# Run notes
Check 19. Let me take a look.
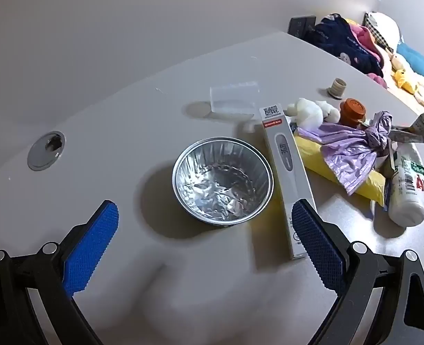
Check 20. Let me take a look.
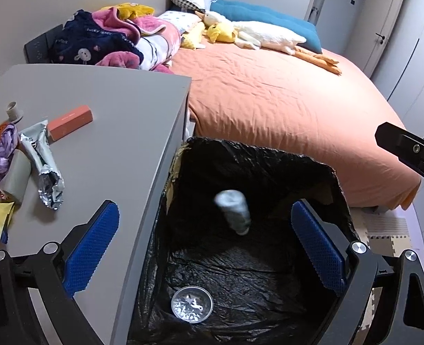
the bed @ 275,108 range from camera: 863 mm
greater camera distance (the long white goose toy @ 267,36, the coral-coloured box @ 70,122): The long white goose toy
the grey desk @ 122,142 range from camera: 244 mm
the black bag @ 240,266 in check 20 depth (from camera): 452 mm
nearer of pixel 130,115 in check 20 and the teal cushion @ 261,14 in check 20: Pixel 130,115 in check 20
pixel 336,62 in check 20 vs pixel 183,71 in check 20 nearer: Pixel 183,71 in check 20
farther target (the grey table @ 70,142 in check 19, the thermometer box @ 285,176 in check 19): The grey table
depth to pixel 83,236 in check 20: 77 mm
